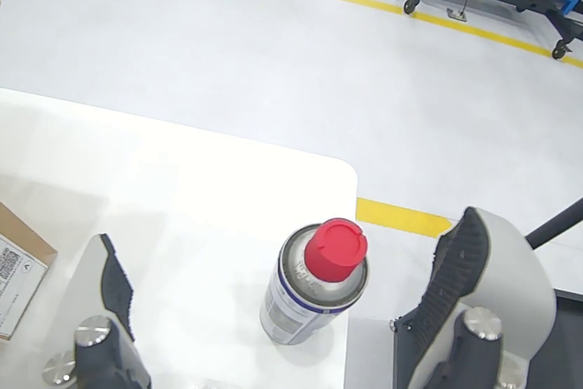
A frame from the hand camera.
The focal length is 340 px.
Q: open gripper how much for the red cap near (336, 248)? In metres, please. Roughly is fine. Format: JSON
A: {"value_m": 0.04}
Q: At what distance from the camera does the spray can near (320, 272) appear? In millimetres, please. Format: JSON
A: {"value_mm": 211}
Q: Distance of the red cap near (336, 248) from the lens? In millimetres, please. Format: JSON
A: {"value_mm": 198}
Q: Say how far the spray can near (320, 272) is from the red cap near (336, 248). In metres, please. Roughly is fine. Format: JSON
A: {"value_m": 0.02}
